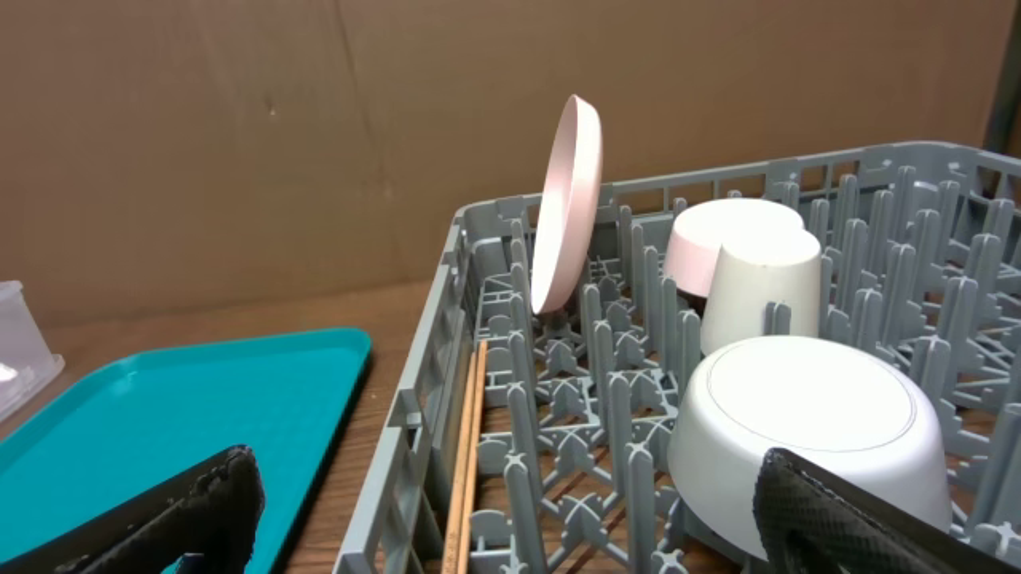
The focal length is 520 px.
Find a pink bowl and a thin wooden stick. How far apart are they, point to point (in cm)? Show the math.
Pink bowl: at (571, 204), depth ≈ 35.3 cm
Thin wooden stick: at (480, 383), depth ≈ 39.3 cm
Offset in the image plane ≈ 14.4 cm
Depth offset = 39.3 − 35.3 = 4.0 cm
Straight-line distance = √(offset in the image plane² + depth offset²) = √(14.4² + 4.0²) = 14.9 cm
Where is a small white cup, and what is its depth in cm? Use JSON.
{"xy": [768, 263], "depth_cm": 30.5}
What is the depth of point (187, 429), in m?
0.435
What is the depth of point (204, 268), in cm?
65.5
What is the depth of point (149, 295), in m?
0.674
